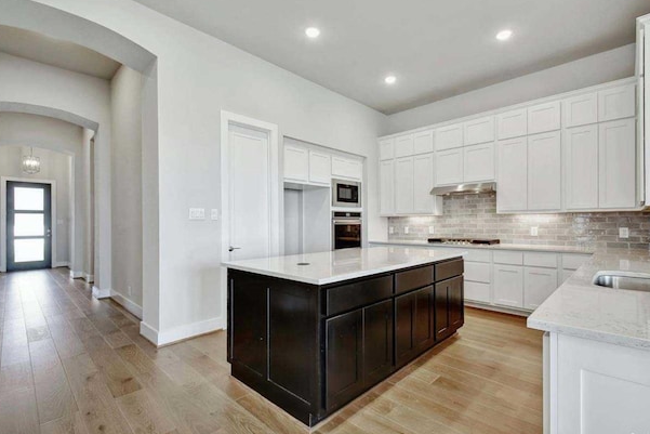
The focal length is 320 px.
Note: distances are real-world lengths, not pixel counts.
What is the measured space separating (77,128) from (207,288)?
543cm

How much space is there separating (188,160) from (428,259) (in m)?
2.56

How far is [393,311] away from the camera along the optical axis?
7.80 ft

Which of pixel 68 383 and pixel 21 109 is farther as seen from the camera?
pixel 21 109

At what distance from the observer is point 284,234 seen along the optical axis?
4938 millimetres

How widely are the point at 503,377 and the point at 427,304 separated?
0.74m

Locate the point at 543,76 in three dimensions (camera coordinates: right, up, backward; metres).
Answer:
(2.94, 1.89, -4.26)

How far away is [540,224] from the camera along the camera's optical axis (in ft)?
14.1

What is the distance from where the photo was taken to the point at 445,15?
3.14 meters

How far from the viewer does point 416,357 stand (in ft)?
8.84

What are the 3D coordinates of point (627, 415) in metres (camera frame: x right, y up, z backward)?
(0.82, -0.53, -0.86)

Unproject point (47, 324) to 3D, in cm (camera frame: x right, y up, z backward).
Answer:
(-320, -123, -377)

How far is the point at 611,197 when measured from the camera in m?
3.53

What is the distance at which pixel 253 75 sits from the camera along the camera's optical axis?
3.95 metres

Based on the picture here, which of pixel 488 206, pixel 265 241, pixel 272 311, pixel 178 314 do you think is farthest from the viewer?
pixel 488 206

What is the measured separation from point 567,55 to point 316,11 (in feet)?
10.3

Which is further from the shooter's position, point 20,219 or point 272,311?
point 20,219

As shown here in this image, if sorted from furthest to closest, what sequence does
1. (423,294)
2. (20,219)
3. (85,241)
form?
(20,219), (85,241), (423,294)

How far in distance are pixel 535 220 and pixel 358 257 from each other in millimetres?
3010

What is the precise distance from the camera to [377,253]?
10.2 feet

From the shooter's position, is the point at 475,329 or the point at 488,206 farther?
the point at 488,206

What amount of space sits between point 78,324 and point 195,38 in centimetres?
348

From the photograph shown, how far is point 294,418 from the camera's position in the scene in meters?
1.96
